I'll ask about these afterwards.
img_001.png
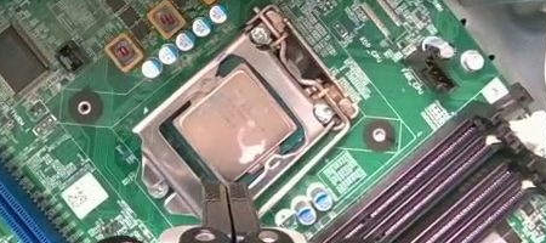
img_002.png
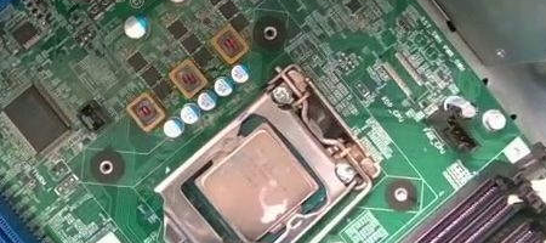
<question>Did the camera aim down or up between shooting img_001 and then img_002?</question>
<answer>Up</answer>
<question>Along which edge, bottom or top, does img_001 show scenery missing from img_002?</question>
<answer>Bottom</answer>
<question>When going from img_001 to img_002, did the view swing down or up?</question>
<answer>Up</answer>
